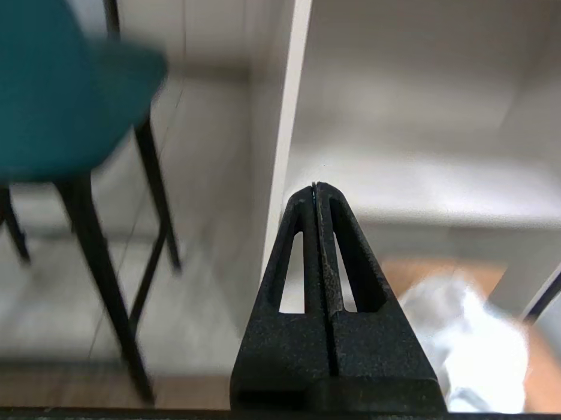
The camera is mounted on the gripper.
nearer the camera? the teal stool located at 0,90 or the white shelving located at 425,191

the teal stool

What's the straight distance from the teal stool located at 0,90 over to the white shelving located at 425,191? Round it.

~60 cm

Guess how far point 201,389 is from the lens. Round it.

~83 cm

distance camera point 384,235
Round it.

~109 cm

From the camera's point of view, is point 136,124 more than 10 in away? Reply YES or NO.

YES

